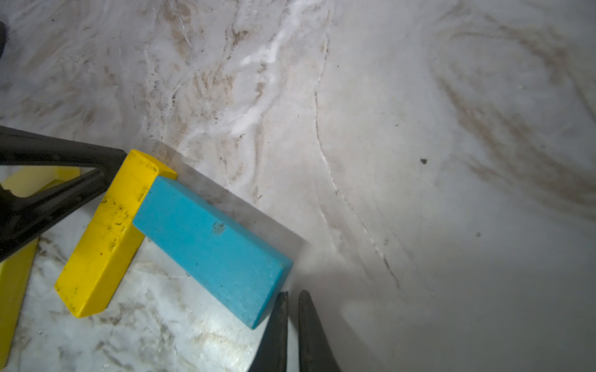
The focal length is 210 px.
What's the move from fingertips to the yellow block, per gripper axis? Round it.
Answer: For the jaws to reach the yellow block, they need to travel 11 cm to the left, 1 cm up and 3 cm forward.
